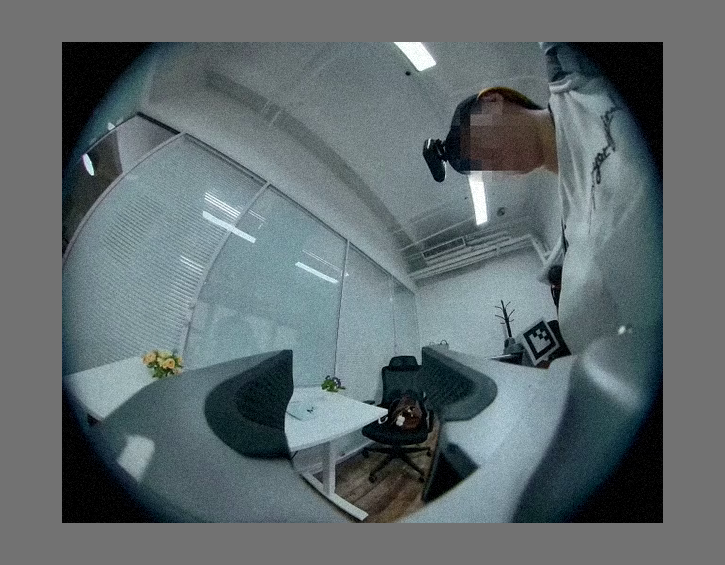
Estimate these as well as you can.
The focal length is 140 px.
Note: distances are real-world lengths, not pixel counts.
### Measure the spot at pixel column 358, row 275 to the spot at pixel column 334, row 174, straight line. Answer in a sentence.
A string stretched from the spot at pixel column 358, row 275 to the spot at pixel column 334, row 174 would measure 6 ft.

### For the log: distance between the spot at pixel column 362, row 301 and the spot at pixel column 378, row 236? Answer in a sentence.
The straight-line distance between the spot at pixel column 362, row 301 and the spot at pixel column 378, row 236 is 4 ft.

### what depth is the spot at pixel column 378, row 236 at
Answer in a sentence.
The depth at the spot at pixel column 378, row 236 is 8 ft.

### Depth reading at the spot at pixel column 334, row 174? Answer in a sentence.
The camera is separated from the spot at pixel column 334, row 174 by 6 ft.

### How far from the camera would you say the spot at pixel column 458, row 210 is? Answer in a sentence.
From the viewpoint of this photo, the spot at pixel column 458, row 210 is 7 ft away.

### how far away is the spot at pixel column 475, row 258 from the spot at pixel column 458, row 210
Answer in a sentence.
The spot at pixel column 458, row 210 and the spot at pixel column 475, row 258 sit about 3 ft from each other.

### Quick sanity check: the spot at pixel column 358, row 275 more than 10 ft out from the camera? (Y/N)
N

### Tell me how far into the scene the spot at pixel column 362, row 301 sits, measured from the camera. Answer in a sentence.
The distance from the camera to the spot at pixel column 362, row 301 is 5 ft.

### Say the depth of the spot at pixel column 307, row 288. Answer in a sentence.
The spot at pixel column 307, row 288 is at a depth of 4 ft.

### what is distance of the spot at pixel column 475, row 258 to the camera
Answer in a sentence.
The distance from the camera to the spot at pixel column 475, row 258 is 8 ft.

